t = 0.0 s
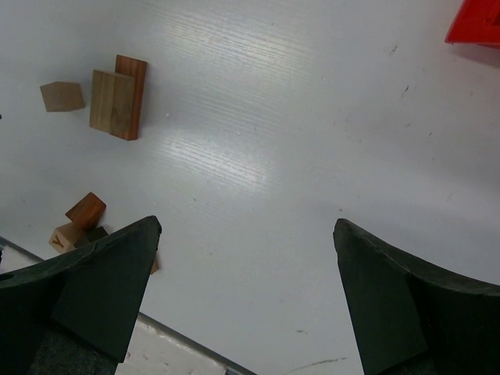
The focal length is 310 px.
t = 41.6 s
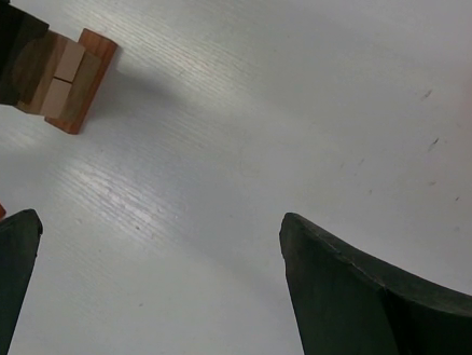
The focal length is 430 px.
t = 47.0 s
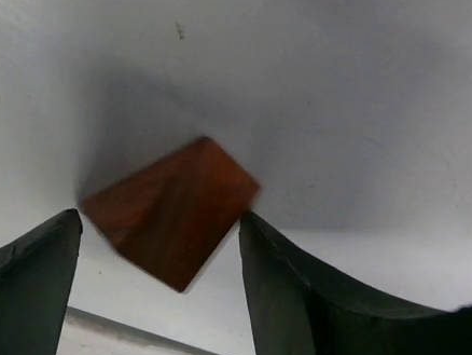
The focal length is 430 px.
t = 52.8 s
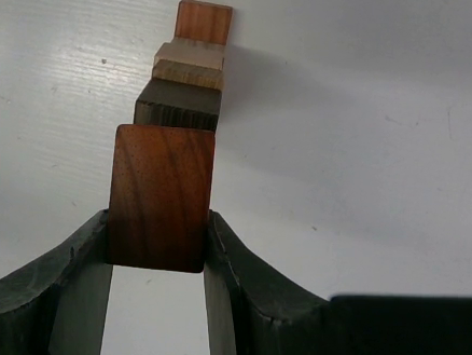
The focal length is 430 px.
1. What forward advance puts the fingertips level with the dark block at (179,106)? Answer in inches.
1.2 in
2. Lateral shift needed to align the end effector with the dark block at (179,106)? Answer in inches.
right: 0.3 in
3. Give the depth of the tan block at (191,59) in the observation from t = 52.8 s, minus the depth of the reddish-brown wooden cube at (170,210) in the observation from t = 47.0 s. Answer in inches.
2.6 in
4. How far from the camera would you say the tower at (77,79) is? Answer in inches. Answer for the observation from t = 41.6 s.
13.4 in
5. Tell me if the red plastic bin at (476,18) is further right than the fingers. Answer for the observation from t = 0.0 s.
yes
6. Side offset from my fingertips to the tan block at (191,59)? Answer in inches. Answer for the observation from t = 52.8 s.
right: 0.5 in
